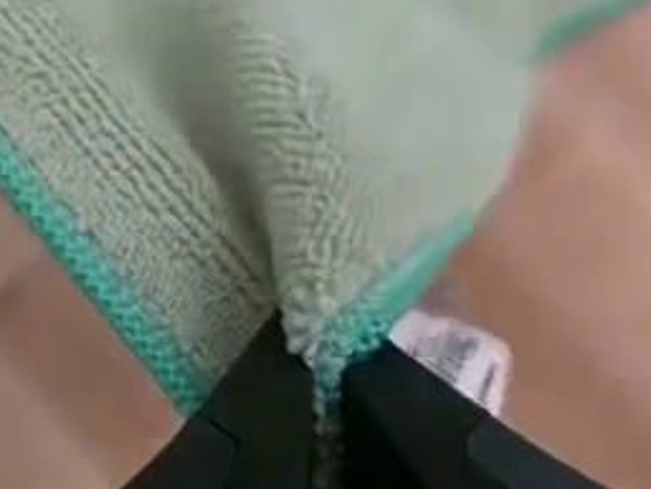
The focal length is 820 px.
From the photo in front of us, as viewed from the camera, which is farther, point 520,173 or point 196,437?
point 520,173

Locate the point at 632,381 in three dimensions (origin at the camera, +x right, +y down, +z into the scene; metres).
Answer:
(0.105, 0.047, 0.298)

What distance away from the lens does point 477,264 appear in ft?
0.980

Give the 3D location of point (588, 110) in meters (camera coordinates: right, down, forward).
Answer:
(0.091, -0.047, 0.295)

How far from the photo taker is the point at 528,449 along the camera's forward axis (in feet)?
0.232

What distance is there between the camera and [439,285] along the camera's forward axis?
300mm

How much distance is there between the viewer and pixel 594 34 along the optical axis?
294 millimetres

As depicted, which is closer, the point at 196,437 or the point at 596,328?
the point at 196,437

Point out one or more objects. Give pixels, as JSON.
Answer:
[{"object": "towel", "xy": [257, 31]}, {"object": "small white label", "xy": [452, 353]}]

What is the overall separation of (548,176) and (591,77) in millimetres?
37

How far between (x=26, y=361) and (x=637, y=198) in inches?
9.08

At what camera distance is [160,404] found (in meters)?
0.306

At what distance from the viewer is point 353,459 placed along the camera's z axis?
0.279 feet

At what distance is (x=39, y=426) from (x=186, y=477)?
0.269 metres

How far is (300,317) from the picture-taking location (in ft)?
0.316

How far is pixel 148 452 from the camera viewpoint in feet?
1.006

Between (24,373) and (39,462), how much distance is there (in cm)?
3.4
